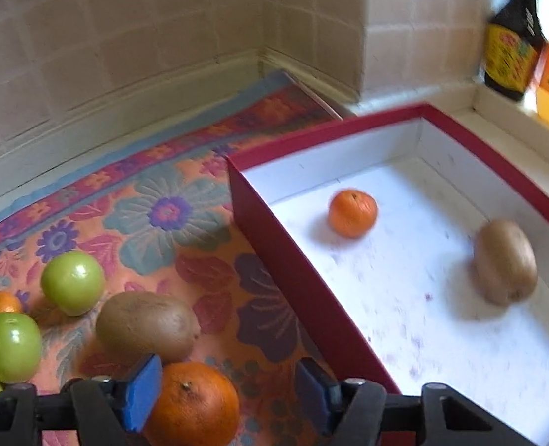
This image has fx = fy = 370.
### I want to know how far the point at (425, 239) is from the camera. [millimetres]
303 millimetres

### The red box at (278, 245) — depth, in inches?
9.4 inches

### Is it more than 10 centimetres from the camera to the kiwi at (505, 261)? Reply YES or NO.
YES

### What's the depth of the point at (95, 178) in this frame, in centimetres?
37.8 centimetres

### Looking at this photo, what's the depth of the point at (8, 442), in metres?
0.047 metres

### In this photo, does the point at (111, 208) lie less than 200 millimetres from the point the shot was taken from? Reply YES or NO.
NO

